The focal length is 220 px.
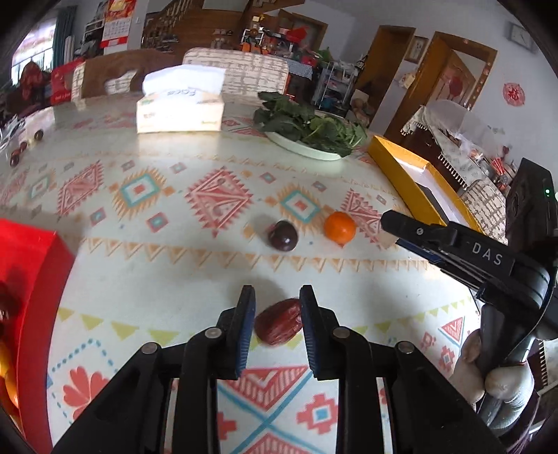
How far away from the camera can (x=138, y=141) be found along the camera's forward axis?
0.822 feet

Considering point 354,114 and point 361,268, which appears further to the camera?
point 354,114

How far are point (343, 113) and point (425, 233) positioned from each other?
3.844 metres

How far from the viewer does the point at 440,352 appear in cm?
16.2

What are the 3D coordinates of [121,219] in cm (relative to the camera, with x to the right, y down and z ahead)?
(-15.0, -1.5, 16.6)

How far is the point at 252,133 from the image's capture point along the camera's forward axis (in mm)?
338

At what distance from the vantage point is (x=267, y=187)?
0.250 m

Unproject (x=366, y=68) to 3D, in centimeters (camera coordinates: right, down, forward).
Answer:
(150.8, -284.6, 260.6)

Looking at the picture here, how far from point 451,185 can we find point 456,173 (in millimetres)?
98

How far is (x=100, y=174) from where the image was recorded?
19.0cm

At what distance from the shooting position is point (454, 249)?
0.090m

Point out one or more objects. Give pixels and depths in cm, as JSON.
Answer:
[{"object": "wrinkled red date", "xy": [278, 327], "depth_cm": 13.0}, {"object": "orange", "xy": [339, 227], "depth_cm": 20.5}, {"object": "dark plum", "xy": [283, 236], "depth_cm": 18.0}]

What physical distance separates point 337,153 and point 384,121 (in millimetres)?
2876

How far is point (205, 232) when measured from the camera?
18.6cm

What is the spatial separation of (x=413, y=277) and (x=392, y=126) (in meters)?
2.809

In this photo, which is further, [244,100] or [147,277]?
[244,100]

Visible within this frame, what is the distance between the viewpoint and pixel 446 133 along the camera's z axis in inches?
41.72

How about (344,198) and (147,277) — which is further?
(344,198)
